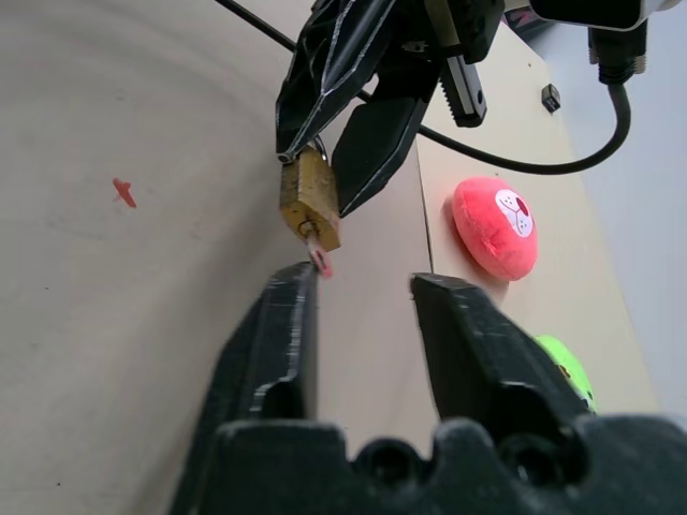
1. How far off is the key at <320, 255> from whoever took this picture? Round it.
about 0.12 meters
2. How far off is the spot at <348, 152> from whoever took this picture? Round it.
about 0.16 meters
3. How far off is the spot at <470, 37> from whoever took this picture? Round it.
about 0.15 meters
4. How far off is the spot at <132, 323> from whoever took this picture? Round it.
about 0.17 meters
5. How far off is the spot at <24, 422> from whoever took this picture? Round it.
about 0.14 meters
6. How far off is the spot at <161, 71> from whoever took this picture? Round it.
about 0.23 meters
